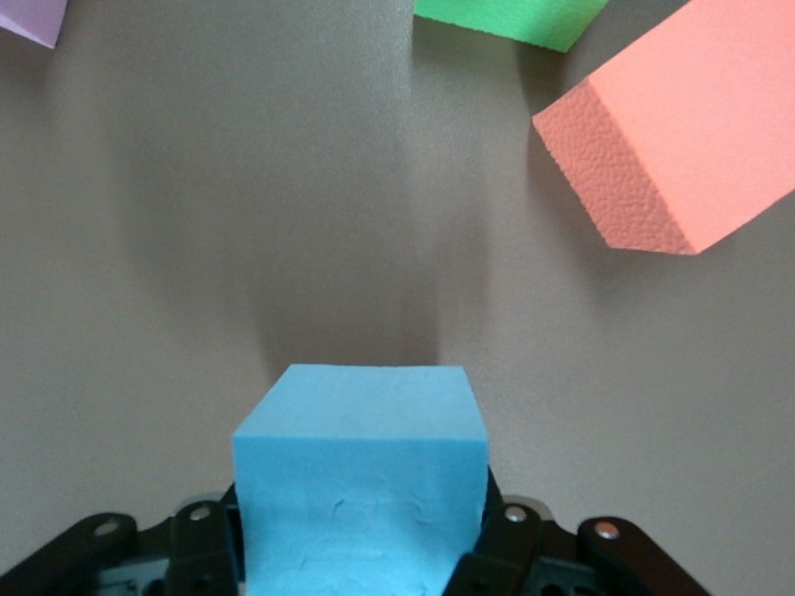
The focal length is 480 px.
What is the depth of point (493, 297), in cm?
19.8
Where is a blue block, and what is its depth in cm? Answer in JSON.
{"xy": [363, 460], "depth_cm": 11.0}
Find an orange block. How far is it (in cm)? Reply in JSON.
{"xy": [672, 143], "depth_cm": 13.2}
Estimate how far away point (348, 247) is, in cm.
19.5
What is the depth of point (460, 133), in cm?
18.8
